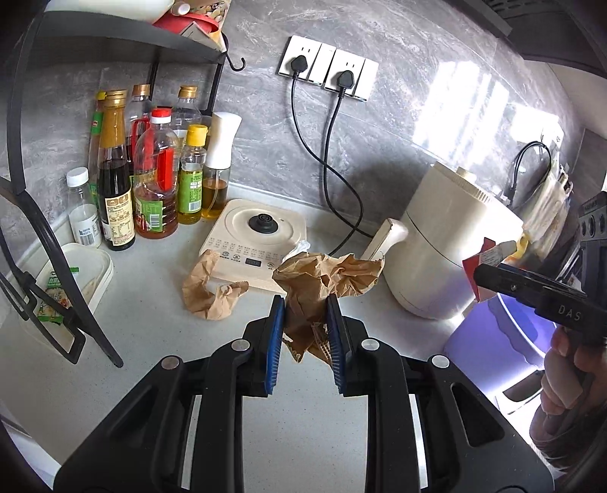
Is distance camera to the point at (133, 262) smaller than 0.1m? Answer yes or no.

no

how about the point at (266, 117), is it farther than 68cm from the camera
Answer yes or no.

no

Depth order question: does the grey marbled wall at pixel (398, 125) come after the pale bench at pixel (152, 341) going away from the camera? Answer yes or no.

yes

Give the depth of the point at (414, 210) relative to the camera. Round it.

around 39cm

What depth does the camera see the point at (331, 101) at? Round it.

around 39cm

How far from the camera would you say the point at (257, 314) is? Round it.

around 31cm

